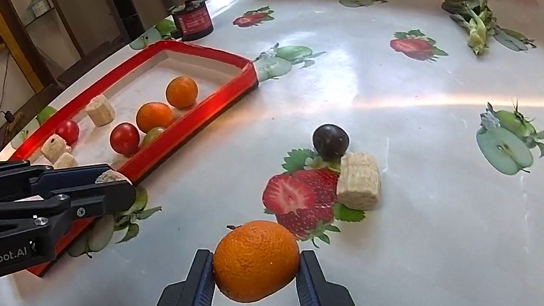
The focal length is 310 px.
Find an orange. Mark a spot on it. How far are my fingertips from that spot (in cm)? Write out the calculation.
Where the fingertips would meet: at (255, 264), depth ≈ 12.9 cm
Orange: at (255, 259), depth ≈ 10.4 cm
Ahead = object depth − fingertip depth = 10.4 − 12.9 = -2.5 cm
Right of the fingertips ≈ 0.0 cm
Down from the fingertips ≈ -0.9 cm
Total distance = √(ahead² + right² + down²) = √((-2.5)² + 0.0² + (-0.9)²) = 2.7 cm
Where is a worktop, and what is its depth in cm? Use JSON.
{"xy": [419, 185], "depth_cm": 19.9}
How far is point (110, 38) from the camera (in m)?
1.915
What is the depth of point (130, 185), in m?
0.170
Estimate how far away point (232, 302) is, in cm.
17.8
